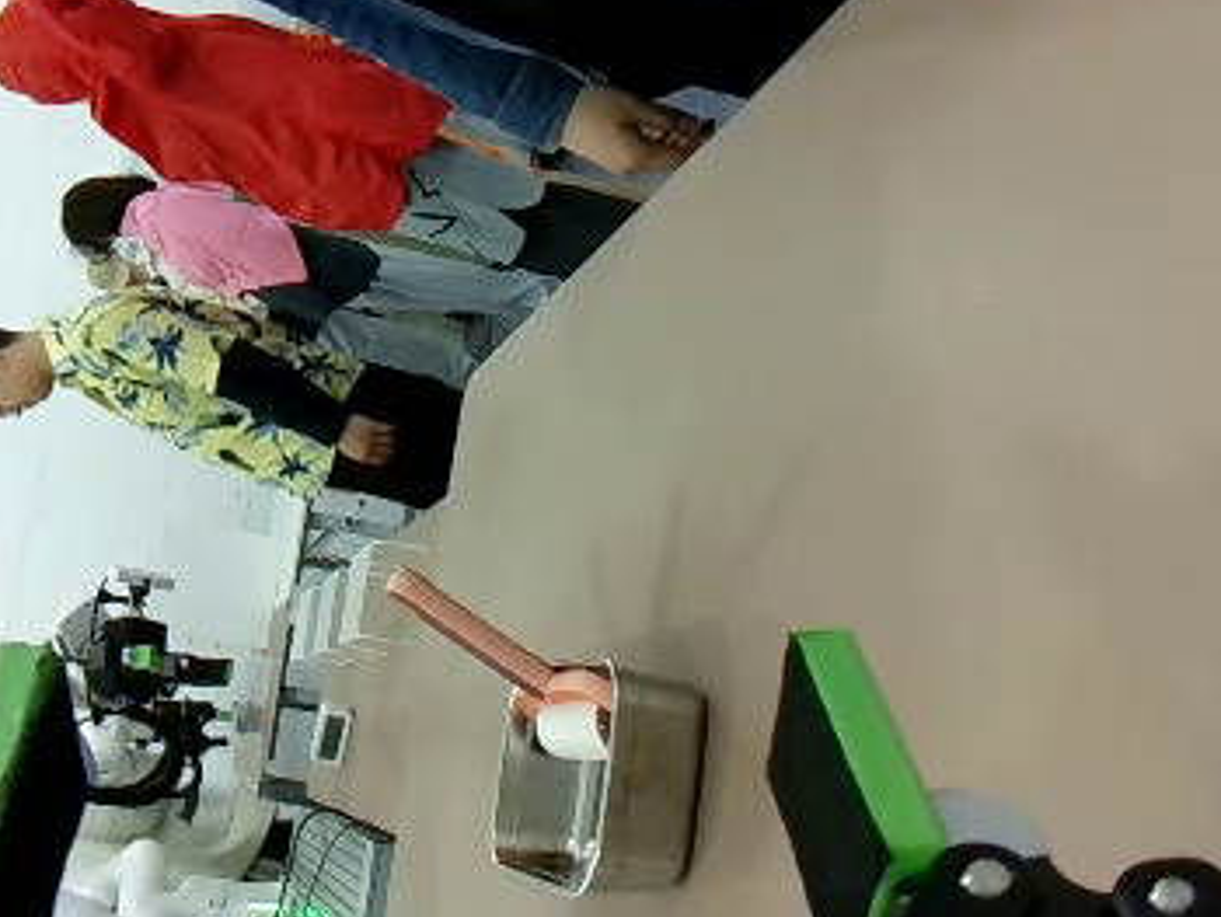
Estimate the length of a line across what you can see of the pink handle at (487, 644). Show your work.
Real size ~ 10.8 cm
Edges: (391, 577), (545, 684)
Apparent size = sqrt((545 - 391)**2 + (684 - 577)**2) = 188 px
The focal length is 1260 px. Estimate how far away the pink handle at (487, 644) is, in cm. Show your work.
Distance from the camera = focal length * real size / apparent size = 1260 * 10.8 / 188 = 72.4 cm
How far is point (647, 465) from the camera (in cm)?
80.5
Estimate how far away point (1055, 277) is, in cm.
43.8
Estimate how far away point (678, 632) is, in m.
0.696
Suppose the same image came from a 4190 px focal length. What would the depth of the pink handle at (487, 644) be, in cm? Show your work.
Distance from the camera = focal length * real size / apparent size = 4190 * 10.8 / 188 = 240.7 cm
